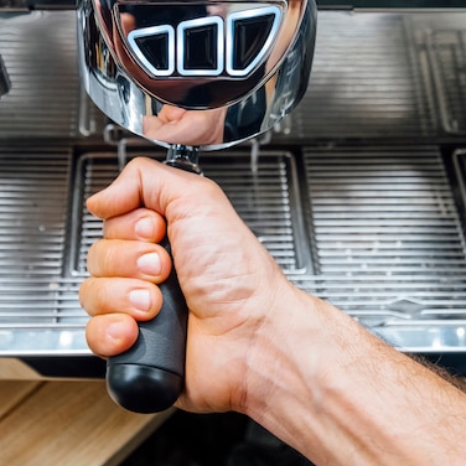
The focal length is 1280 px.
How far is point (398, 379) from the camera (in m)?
0.762
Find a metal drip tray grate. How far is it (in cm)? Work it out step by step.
Position in the image: (239, 186)
Edges: (81, 196), (296, 208)
Apparent size = √((296 − 81)² + (208 − 196)²) = 215 px
Real size ≈ 15.0 cm
Distance from the camera = focal length × real size ÷ apparent size = 1280 × 15.0 ÷ 215 = 89.3 cm
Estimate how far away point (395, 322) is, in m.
0.814
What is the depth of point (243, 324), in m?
0.769
